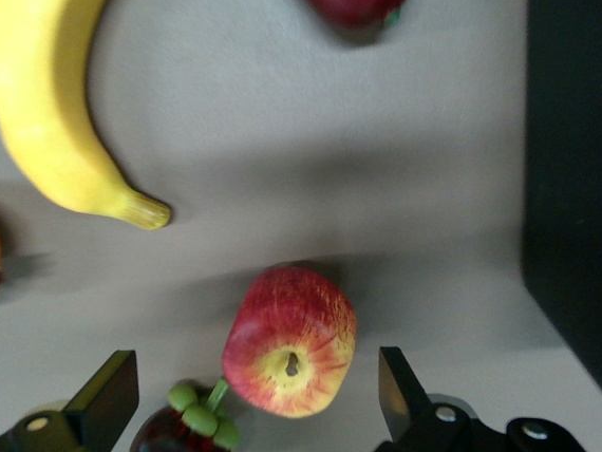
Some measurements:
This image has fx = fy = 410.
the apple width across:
2.4 inches
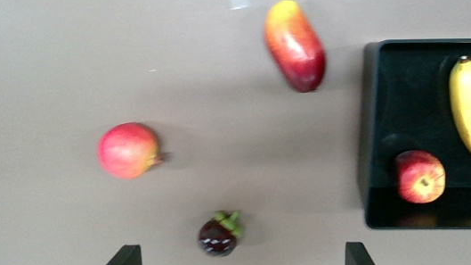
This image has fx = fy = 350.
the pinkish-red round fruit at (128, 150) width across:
3.4 inches
